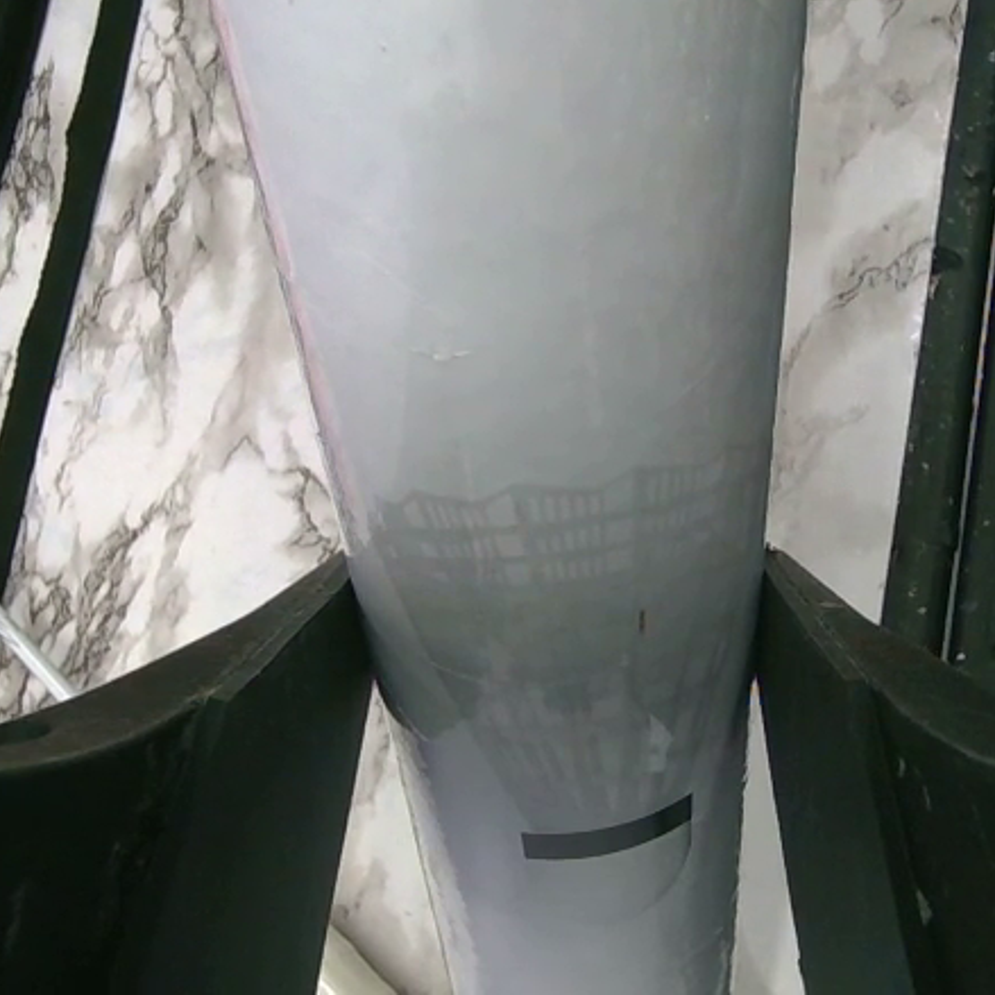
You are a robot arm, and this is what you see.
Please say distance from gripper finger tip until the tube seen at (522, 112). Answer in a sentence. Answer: The tube seen at (522, 112) lies roughly 8.6cm from the fingertips.
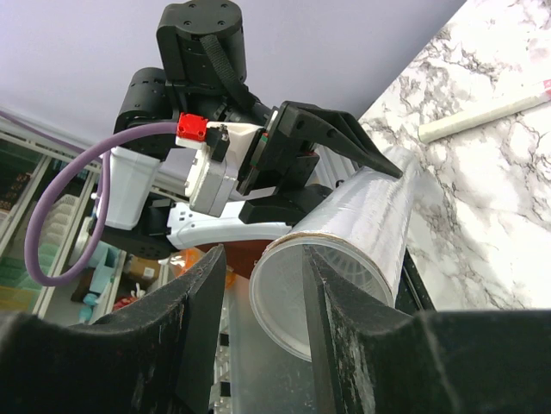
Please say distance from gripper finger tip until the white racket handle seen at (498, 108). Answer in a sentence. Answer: The white racket handle seen at (498, 108) lies roughly 41.8cm from the fingertips.
